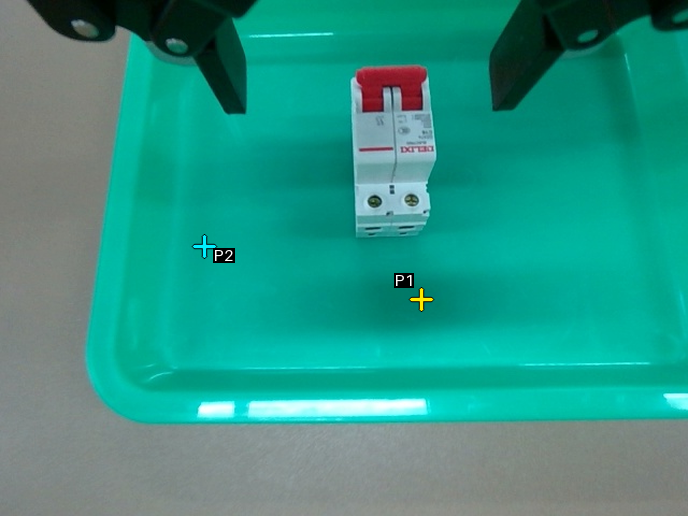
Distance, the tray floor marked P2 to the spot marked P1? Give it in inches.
5.0
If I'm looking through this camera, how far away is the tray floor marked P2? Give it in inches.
9.4
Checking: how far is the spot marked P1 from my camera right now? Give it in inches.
9.0
